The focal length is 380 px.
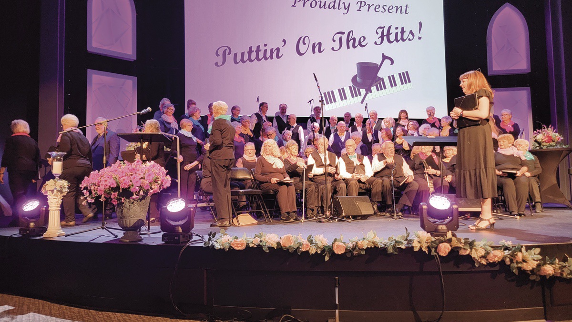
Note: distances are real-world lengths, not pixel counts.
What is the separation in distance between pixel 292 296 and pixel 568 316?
1.87 metres

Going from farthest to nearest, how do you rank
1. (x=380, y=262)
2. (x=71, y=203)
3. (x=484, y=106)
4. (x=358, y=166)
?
(x=358, y=166)
(x=71, y=203)
(x=484, y=106)
(x=380, y=262)

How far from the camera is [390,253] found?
2.62 m

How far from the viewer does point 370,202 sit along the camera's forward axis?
510 centimetres

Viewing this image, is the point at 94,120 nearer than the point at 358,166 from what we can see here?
No

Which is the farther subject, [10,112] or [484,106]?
[10,112]

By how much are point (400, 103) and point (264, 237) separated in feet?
19.0

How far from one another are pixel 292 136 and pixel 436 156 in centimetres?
265

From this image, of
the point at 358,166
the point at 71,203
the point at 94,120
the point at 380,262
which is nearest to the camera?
the point at 380,262

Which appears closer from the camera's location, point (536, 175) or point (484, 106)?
point (484, 106)

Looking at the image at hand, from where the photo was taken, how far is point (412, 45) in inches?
306

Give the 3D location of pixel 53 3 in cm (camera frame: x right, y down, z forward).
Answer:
(-388, -263, 631)

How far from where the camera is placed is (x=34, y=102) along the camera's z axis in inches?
247

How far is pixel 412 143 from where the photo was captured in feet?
13.0

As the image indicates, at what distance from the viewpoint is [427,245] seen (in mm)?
2596

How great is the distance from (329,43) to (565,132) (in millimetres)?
5084

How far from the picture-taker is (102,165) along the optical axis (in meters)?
6.21

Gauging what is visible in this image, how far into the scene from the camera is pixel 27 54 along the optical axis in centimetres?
624

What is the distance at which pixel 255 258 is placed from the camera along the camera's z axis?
278 centimetres

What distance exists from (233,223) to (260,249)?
1.90 m

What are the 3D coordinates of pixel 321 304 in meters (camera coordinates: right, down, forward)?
(0.25, 1.03, 2.71)

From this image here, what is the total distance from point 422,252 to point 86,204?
173 inches

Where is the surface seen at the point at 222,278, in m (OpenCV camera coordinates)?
(-0.47, 0.88, 2.84)
